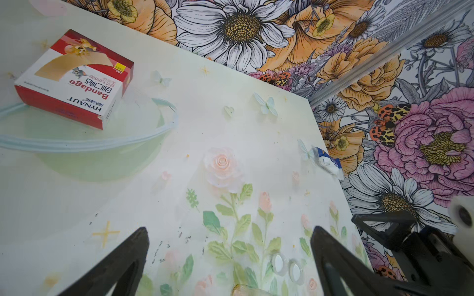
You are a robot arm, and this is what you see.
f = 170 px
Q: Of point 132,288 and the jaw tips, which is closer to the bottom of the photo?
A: point 132,288
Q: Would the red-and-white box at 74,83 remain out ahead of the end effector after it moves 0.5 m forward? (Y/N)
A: N
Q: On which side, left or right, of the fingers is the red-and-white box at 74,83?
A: left
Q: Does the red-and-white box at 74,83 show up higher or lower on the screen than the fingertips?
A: higher
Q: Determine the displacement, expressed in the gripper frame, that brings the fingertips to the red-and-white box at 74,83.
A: left: 0.243 m / up: 0.049 m / forward: 0.206 m
